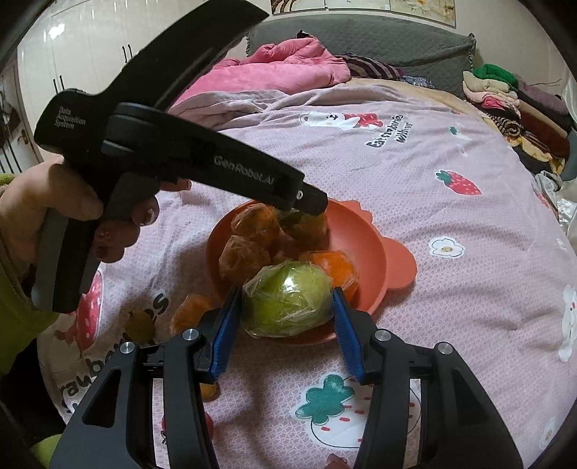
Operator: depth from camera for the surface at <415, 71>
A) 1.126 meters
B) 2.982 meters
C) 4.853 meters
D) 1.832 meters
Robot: A
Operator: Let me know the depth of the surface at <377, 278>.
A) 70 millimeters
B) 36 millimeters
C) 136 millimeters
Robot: C
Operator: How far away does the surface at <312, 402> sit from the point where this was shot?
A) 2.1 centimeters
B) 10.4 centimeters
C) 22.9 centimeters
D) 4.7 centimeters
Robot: B
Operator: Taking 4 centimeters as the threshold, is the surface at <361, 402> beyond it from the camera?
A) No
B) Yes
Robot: B
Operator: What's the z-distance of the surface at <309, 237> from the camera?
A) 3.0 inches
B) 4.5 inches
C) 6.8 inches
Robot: C
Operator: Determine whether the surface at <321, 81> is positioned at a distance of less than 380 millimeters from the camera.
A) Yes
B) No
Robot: B
